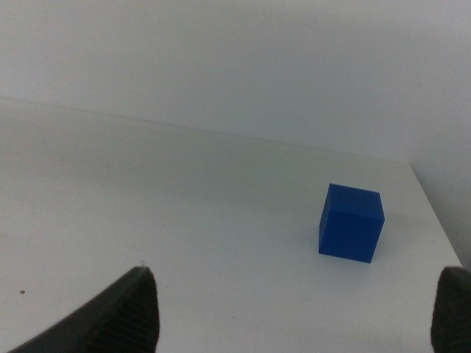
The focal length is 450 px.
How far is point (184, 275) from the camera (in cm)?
37.7
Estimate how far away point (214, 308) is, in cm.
35.1
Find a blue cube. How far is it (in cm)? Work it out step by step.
Location: (351, 224)
Endpoints: (345, 258), (358, 189)
Apparent span = sqrt((358 - 345)^2 + (258 - 189)^2) = 70 px
Actual span: about 6.6 cm
Depth = focal length * actual span / apparent span = 450 * 6.6 / 70 = 42.4 cm
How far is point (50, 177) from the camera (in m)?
0.464
